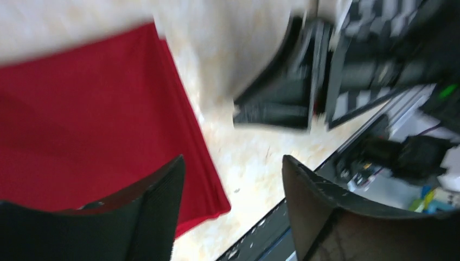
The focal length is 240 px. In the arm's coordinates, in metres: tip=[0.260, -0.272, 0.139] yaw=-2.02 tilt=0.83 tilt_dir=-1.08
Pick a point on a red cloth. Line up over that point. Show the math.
Red cloth: at (98, 119)
Going straight down, the gripper lands at: (169, 125)
Gap right in the image ≈ -0.067 m
Gap up in the image ≈ 0.012 m
Image right, in the arm's axes = (cos(yaw), sin(yaw)) = (cos(-2.02), sin(-2.02)) = (-0.434, -0.901)
Image up, in the arm's axes = (-sin(yaw), cos(yaw)) = (0.901, -0.434)
Move = gap right * image right + gap up * image up = -0.067 * (-0.434, -0.901) + 0.012 * (0.901, -0.434) = (0.040, 0.055) m
New position = tip + move = (0.260, -0.272) + (0.040, 0.055) = (0.300, -0.217) m
Length of the move = sqrt(0.040^2 + 0.055^2) = 0.068 m
Lined up before moving (within 0.02 m)? 0.068 >= 0.02, so no
